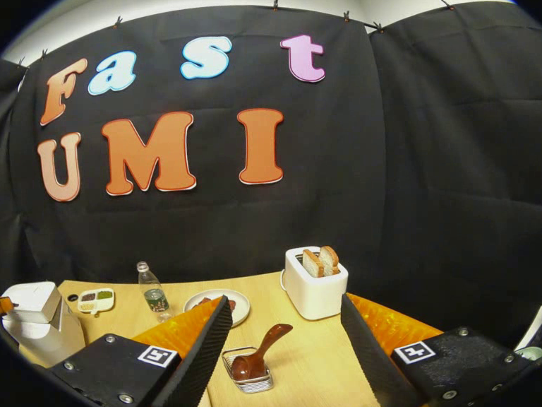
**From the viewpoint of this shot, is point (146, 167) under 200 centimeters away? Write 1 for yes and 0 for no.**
1

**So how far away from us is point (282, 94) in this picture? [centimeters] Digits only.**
76.8

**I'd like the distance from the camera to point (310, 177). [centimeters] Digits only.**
86.5

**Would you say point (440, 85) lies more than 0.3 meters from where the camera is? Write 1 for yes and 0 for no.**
1

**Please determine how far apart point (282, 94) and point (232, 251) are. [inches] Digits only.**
28.2

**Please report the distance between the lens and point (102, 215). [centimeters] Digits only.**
71.9

